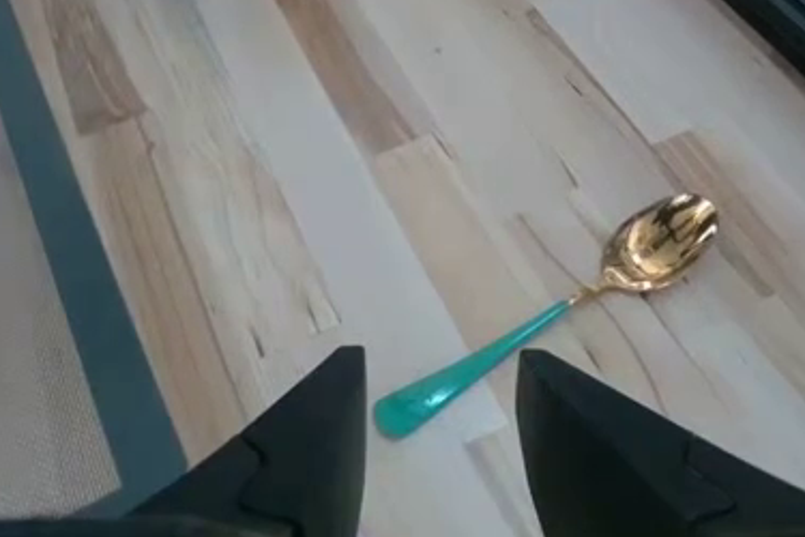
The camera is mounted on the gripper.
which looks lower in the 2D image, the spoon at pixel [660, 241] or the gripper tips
In the 2D image, the gripper tips appear lower than the spoon at pixel [660, 241].

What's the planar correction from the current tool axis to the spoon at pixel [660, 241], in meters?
Move the gripper 0.111 meters right and 0.043 meters down.

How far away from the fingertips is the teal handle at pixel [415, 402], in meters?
Something like 0.172 meters.

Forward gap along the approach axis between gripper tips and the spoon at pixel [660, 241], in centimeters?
About 18.6 centimeters along the axis.

